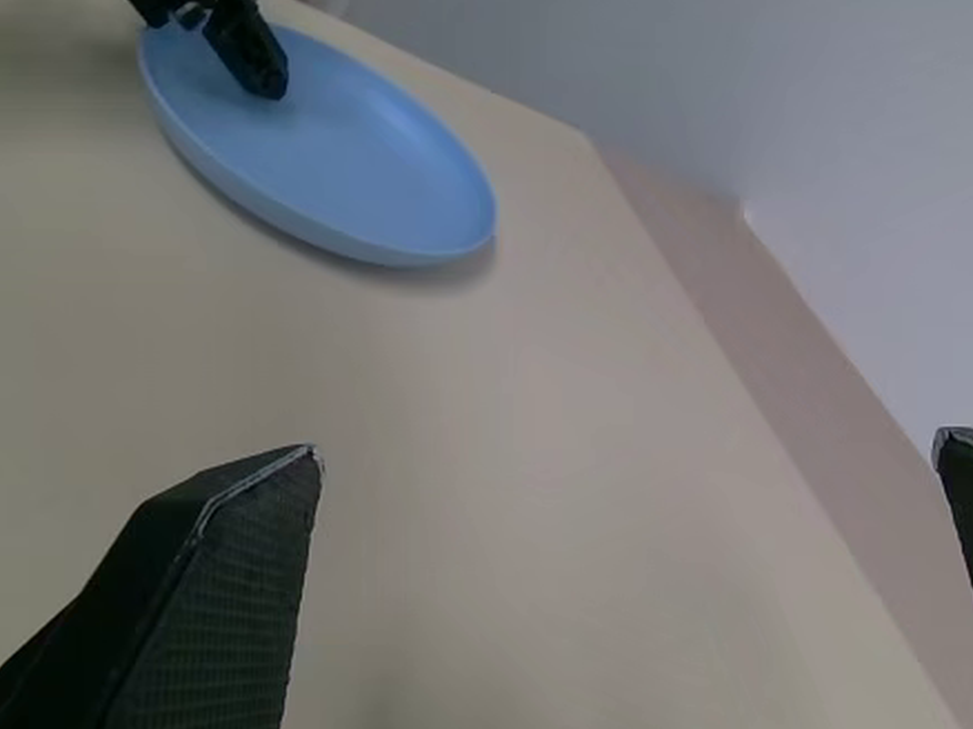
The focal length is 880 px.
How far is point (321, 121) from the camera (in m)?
0.49
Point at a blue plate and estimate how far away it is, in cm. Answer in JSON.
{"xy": [343, 163], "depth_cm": 46.6}
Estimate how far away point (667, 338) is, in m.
0.57
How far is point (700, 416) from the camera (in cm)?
51.9
